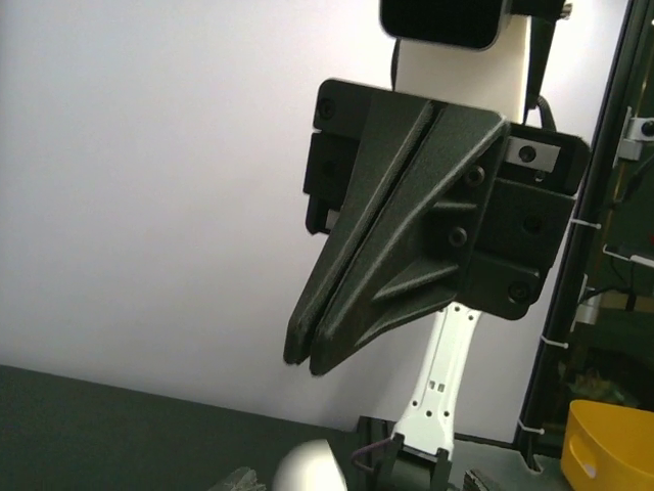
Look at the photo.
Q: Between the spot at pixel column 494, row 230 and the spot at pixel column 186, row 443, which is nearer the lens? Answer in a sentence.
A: The spot at pixel column 494, row 230 is the nearer one.
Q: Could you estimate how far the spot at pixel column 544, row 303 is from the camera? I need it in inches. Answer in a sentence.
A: The spot at pixel column 544, row 303 sits about 28.9 inches away.
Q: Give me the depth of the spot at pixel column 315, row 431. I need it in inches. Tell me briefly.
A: 28.8 inches from the camera.
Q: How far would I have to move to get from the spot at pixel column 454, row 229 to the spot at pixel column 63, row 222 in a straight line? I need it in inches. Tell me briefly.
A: Roughly 31.6 inches.
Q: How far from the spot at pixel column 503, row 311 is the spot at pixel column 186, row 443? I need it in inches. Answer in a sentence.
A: My estimate is 24.3 inches.
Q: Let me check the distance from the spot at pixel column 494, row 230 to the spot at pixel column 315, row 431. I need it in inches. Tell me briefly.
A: Best guess: 26.0 inches.
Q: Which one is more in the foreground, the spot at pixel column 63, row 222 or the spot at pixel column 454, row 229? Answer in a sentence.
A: The spot at pixel column 454, row 229 is the nearer one.
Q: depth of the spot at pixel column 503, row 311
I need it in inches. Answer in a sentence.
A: It's about 6.1 inches away.
